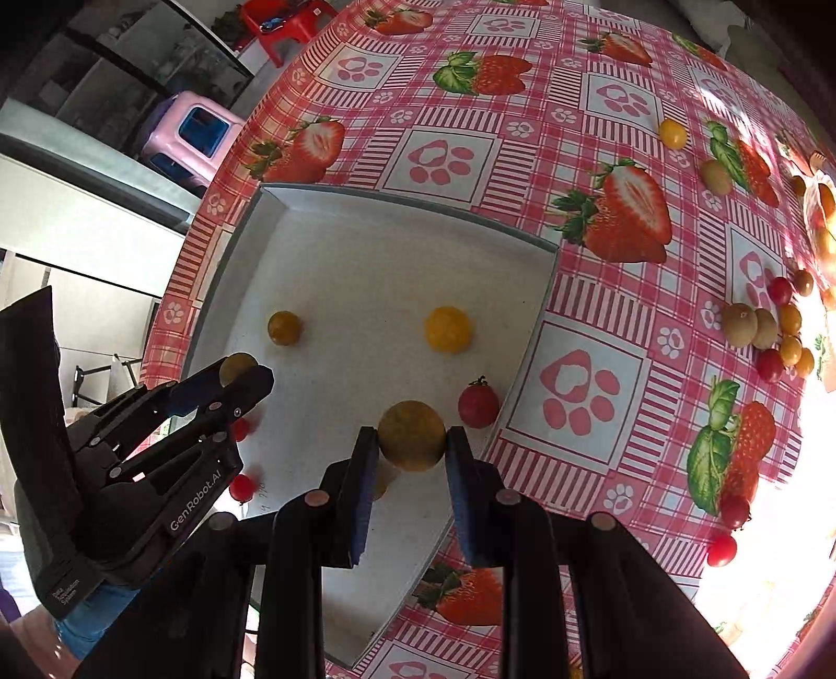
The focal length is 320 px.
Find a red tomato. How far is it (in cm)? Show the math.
Pixel: (477, 401)
Edges: (460, 418), (495, 393)
Size in the image = √((495 − 460)² + (418 − 393)²) = 43 px
Actual size ≈ 2.1 cm
Distance = focal length × actual size ÷ size in the image = 320 × 2.1 ÷ 43 = 15.6 cm
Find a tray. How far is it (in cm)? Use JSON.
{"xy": [361, 265], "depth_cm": 19.6}
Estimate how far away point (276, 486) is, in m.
0.195
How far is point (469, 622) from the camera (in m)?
0.151
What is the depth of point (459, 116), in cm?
19.3
